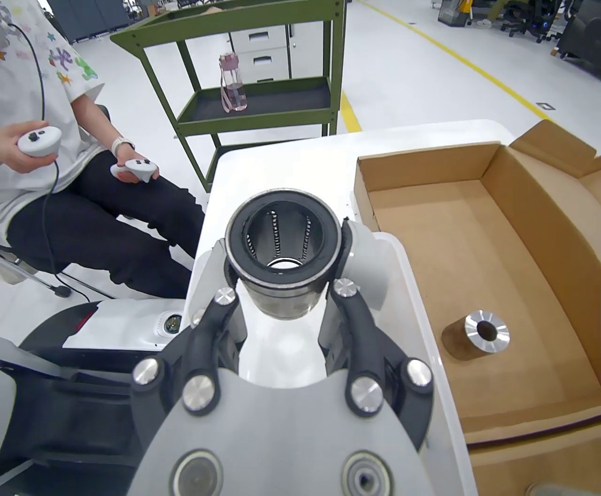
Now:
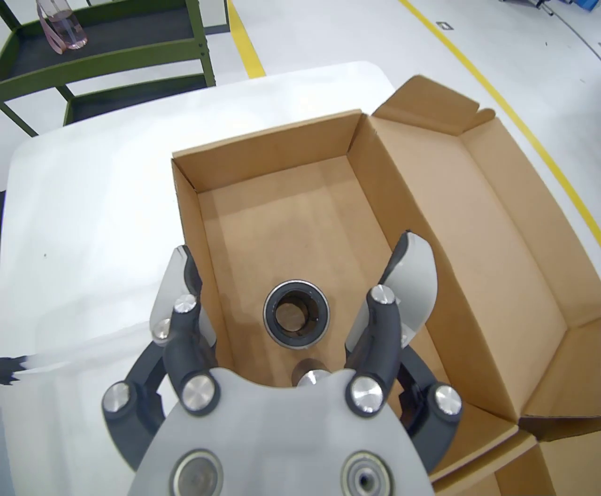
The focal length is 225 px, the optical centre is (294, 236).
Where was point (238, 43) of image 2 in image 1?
[345, 117]
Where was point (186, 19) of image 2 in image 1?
[323, 95]
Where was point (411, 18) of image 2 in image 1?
[506, 99]
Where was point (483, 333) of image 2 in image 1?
out of view
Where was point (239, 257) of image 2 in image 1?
hidden
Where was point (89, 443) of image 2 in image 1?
[256, 357]
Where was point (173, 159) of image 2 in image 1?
[358, 161]
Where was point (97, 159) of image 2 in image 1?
[283, 167]
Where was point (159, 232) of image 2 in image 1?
hidden
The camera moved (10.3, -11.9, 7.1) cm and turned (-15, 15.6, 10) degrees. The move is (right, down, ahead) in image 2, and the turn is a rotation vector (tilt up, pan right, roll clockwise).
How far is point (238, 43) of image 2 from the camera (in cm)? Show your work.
Match in image 1: (345, 117)
Lens distortion: too large to triangulate
Depth by eye ~ 128.3 cm
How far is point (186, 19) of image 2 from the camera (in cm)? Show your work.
Match in image 1: (323, 95)
Lens distortion: too large to triangulate
Depth by eye ~ 66.9 cm
